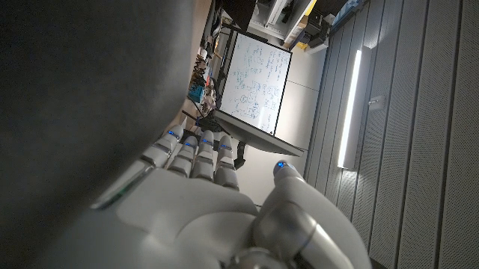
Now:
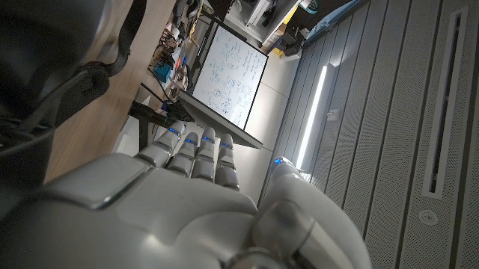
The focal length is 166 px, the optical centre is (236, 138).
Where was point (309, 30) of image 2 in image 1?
[334, 15]
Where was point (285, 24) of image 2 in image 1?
[307, 15]
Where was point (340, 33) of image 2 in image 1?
[373, 10]
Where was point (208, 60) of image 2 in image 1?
[231, 68]
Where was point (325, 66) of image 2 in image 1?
[359, 51]
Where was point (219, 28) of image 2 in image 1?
[239, 35]
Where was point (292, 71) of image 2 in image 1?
[319, 62]
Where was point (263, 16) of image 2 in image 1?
[282, 13]
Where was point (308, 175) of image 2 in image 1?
[353, 173]
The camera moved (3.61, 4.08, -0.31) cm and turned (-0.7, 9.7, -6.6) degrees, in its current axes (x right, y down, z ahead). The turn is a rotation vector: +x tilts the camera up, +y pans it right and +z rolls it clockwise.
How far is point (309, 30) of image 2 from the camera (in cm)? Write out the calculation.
Same point in image 1: (334, 15)
Lens distortion: small, but non-square pixels can throw off triangulation
Depth by eye ≈ 237.9 cm
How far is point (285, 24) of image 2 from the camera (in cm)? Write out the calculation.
Same point in image 1: (307, 15)
Lens distortion: small, but non-square pixels can throw off triangulation
Depth by eye ≈ 211.8 cm
